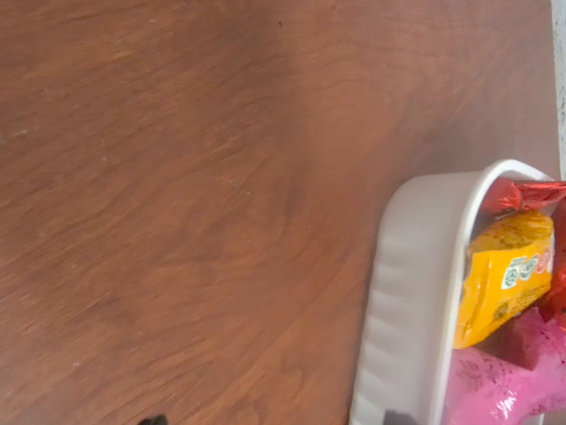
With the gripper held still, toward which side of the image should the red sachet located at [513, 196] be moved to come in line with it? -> Left.
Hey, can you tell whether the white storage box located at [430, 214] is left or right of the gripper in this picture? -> Right.
